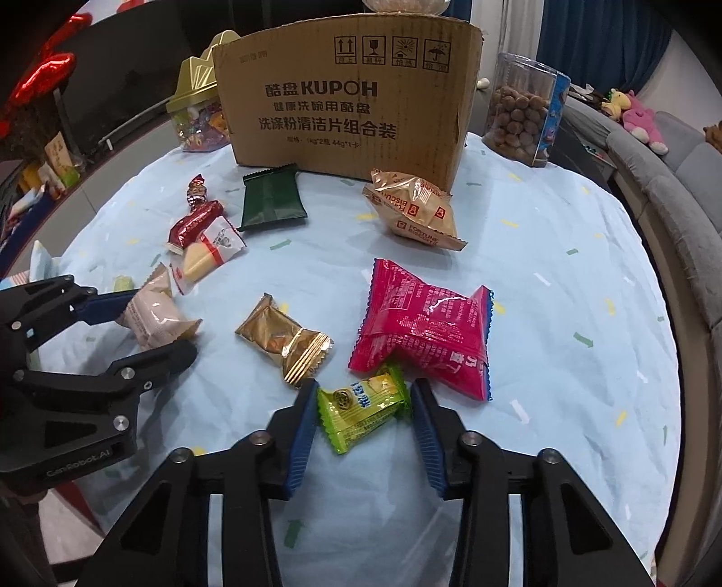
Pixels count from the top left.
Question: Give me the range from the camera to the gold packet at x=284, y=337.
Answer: That's 131 millimeters.

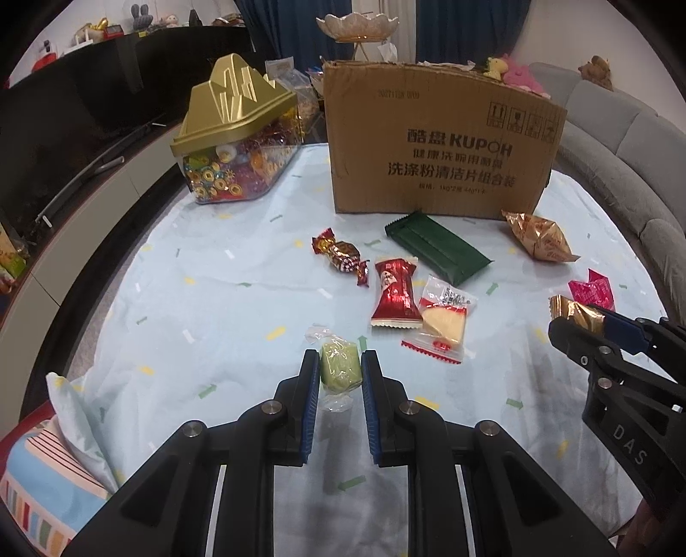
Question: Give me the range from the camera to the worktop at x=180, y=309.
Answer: That's 201 millimeters.

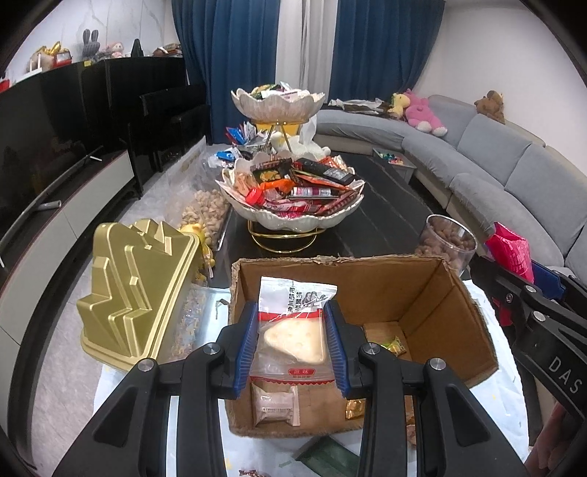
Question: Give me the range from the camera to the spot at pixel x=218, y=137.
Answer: That's 2140 millimeters.

